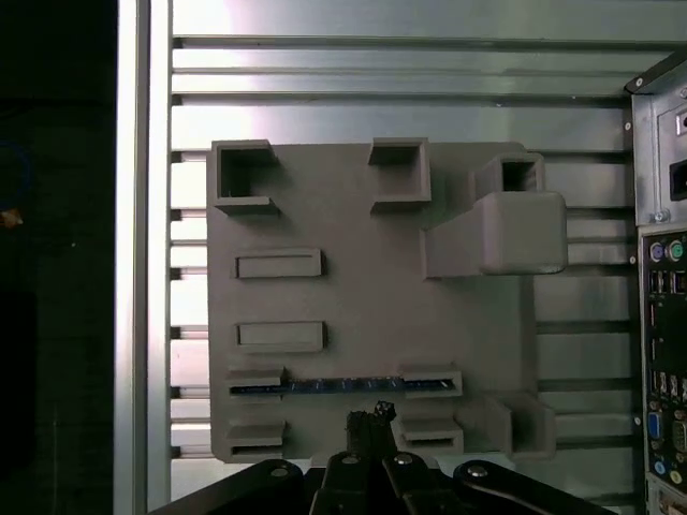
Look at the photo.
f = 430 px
what is distance of the grey fixture @ 366,269 to the camera
Use a full sentence.
Answer:
The z-distance from the camera to the grey fixture @ 366,269 is 28.2 cm.
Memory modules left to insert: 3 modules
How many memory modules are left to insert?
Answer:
3 modules
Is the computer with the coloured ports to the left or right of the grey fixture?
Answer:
Right
If I drew a straight line from the spot at pixel 362,106 to the spot at pixel 432,136, how long would it be? Use a full sentence.
Answer:
Taking depth into account, the spot at pixel 362,106 and the spot at pixel 432,136 are 5.2 cm apart.
Measure the straight-line distance from the grey fixture @ 366,269 to the spot at pixel 454,134. Use a full sentence.
Answer:
From the grey fixture @ 366,269 to the spot at pixel 454,134 it is 11.2 cm.
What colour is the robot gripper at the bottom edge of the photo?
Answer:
Black
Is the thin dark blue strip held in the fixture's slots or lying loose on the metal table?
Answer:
Held in the slots
What distance is there between the spot at pixel 218,348 and the spot at pixel 381,156? Use a full sentence.
Answer:
The estimated distance from the spot at pixel 381,156 to the spot at pixel 218,348 is 16.2 cm.
